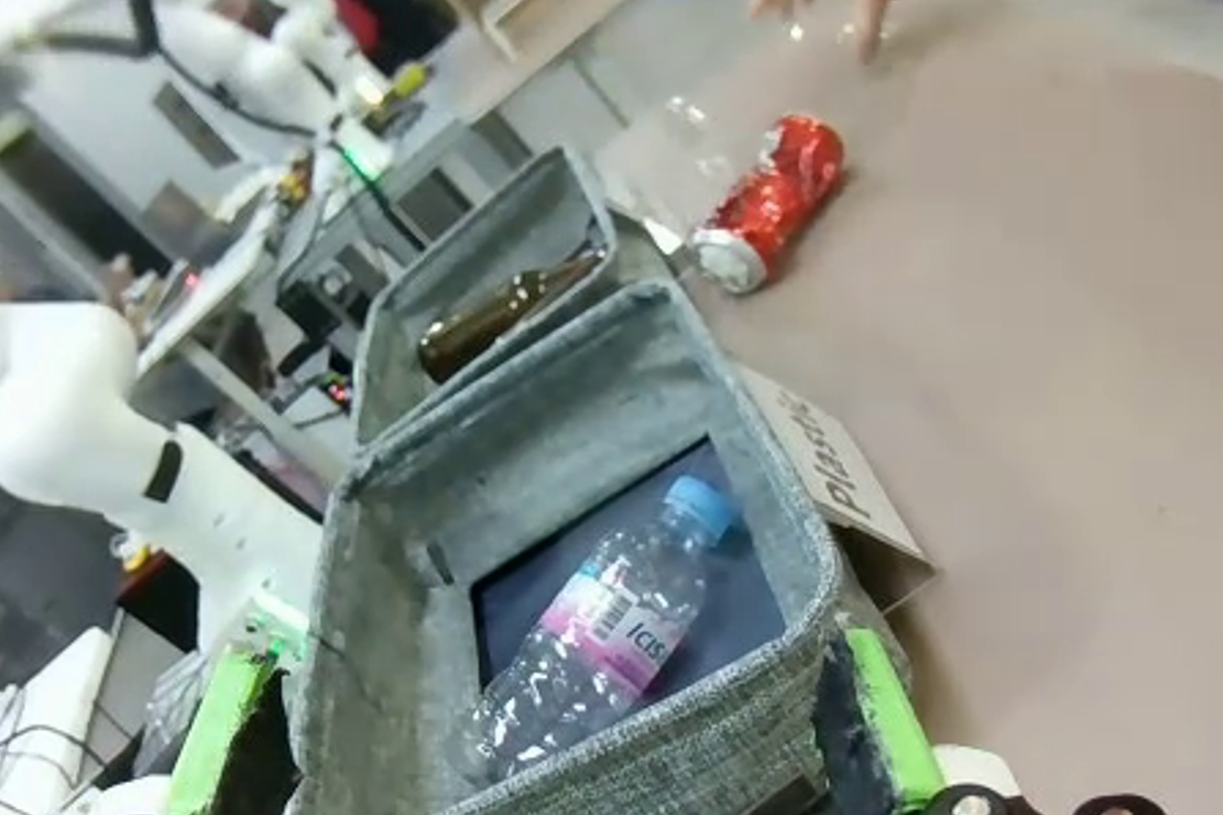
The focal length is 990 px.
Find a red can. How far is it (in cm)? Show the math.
Position in the image: (742, 244)
Endpoints: (741, 181), (802, 226)
Apparent size = √((802 - 741)² + (226 - 181)²) = 76 px
Real size ≈ 4.8 cm
Depth = focal length × real size / apparent size = 990 × 4.8 / 76 = 62.5 cm
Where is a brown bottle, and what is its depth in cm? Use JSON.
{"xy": [444, 335], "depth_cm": 76.3}
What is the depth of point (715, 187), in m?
0.734
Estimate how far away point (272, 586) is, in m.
0.937
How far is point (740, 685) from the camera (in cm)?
28.2
